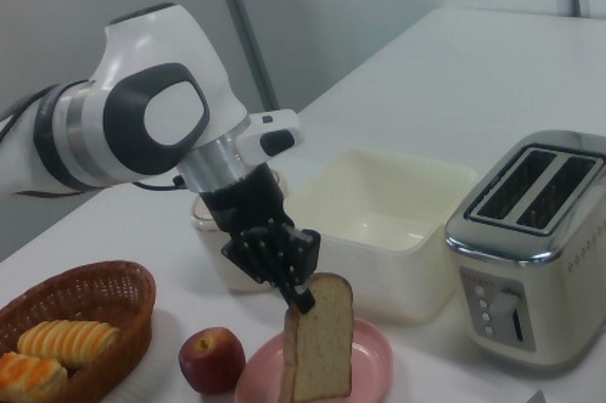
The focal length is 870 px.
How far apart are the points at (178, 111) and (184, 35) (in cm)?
8.3
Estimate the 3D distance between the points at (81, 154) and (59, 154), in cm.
2.6
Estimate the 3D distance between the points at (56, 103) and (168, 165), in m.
0.113
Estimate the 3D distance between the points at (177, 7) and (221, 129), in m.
0.121
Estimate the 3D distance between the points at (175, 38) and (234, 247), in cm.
25.9
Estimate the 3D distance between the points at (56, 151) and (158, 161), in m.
0.091
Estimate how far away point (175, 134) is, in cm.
76.1
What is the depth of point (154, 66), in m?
0.773
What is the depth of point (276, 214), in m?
0.888
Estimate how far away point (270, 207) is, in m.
0.883
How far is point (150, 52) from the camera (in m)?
0.778
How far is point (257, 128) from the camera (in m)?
0.853
